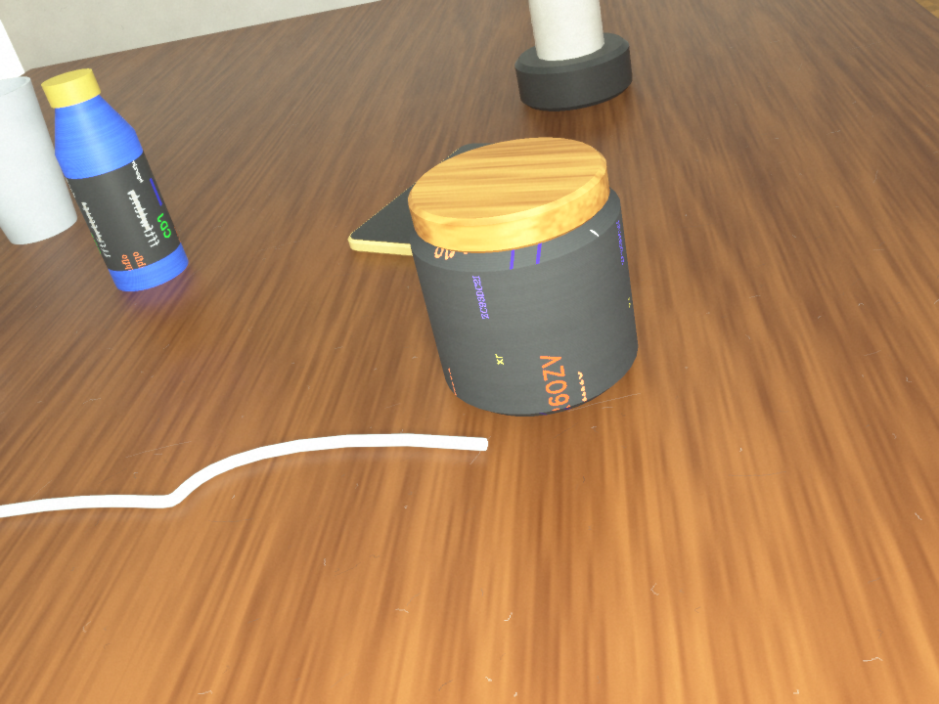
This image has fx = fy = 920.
(1) Camera distance of point (616, 0)?
Options: 97.4 cm | 204.8 cm | 46.3 cm | 22.0 cm
Solution: 97.4 cm
(2) I'm wondering how far the jar at (525, 275) is from the bottle at (112, 185).
Options: 54.7 cm | 32.1 cm
Solution: 32.1 cm
(3) depth from camera for the bottle at (112, 185)
Options: 119.6 cm | 257.7 cm | 555.2 cm | 55.5 cm
Solution: 55.5 cm
(4) Could you work out the distance between point (366, 372) and point (421, 309)?
Options: 2.7 cm | 4.0 cm | 8.7 cm | 5.9 cm
Solution: 5.9 cm
(5) Please verify whether the lens is less than 90 cm from point (421, 309).
Options: No | Yes
Solution: Yes
